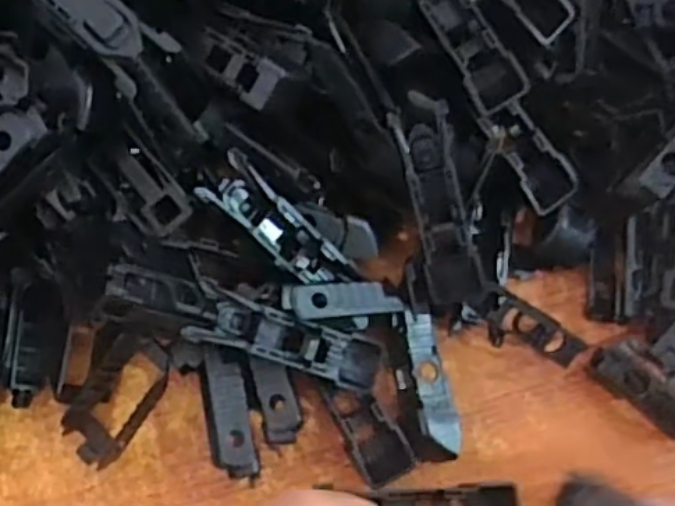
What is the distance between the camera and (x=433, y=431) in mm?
277

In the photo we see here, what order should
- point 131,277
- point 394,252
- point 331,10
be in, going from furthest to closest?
1. point 394,252
2. point 331,10
3. point 131,277

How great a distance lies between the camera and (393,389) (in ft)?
0.97

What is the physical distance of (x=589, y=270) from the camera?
0.31m

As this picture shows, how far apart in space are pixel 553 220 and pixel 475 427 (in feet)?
0.26

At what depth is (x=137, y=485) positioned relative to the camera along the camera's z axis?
283 millimetres

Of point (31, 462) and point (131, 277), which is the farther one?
point (31, 462)

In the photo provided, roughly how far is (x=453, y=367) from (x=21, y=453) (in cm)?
16.0

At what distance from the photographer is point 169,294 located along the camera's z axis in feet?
0.84

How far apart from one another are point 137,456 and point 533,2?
21.8 centimetres

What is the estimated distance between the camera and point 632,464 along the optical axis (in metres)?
0.30

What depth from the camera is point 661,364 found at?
0.29 meters

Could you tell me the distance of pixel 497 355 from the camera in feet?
1.00

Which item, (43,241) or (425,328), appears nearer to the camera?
(43,241)

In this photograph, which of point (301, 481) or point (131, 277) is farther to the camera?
point (301, 481)

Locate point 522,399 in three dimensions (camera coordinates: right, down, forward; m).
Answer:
(0.066, 0.053, 0.302)

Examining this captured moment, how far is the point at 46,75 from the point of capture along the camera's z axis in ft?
0.80

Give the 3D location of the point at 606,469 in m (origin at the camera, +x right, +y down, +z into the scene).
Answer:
(0.094, 0.076, 0.299)

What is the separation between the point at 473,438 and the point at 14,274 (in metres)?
0.17

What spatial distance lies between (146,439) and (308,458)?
0.192ft

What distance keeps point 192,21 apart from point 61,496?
0.17 meters

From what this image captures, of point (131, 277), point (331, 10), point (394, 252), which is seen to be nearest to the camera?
point (131, 277)

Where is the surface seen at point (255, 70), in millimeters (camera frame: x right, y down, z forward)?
(-28, -61, 264)
